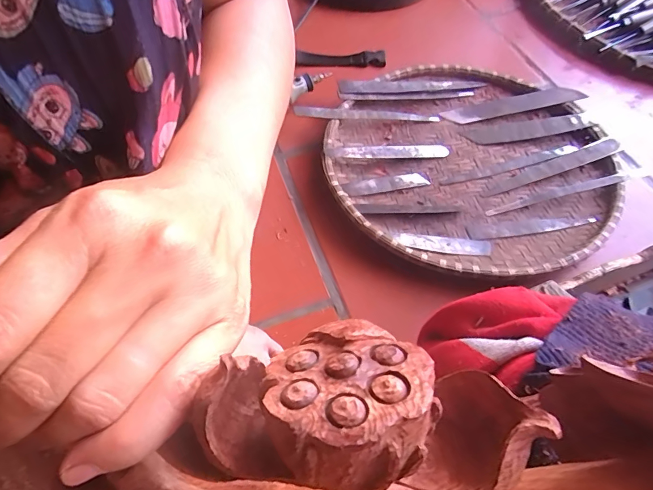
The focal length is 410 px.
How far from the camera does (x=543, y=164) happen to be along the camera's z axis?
1.692ft

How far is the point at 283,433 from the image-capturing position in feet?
0.308

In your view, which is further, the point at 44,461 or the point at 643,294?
the point at 643,294

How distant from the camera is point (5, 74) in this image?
0.452 ft

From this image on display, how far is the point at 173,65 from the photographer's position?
17.5 centimetres

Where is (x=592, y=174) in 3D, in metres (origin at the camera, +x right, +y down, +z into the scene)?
(0.312, -0.082, 0.506)

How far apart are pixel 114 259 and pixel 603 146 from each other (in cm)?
57.7

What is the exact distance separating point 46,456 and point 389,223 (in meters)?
0.385

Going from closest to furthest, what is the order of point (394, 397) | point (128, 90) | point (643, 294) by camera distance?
point (394, 397) → point (128, 90) → point (643, 294)

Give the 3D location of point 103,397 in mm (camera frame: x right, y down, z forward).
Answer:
(-58, 40, 105)

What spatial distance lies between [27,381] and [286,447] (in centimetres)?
6.7

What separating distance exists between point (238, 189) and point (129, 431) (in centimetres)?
11.6

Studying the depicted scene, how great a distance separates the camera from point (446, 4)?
738 mm

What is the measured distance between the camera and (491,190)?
506 millimetres

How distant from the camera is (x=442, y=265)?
0.425 m

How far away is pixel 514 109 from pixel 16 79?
57.5 centimetres

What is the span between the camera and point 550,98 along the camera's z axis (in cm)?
56.1

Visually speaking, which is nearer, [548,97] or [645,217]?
[645,217]

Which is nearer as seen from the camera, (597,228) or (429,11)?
(597,228)

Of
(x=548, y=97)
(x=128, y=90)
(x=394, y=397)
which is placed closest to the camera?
(x=394, y=397)

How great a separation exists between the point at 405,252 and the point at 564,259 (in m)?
0.156

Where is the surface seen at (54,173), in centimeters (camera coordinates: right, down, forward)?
(-12.5, -3.3, 18.5)

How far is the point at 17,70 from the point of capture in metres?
0.139
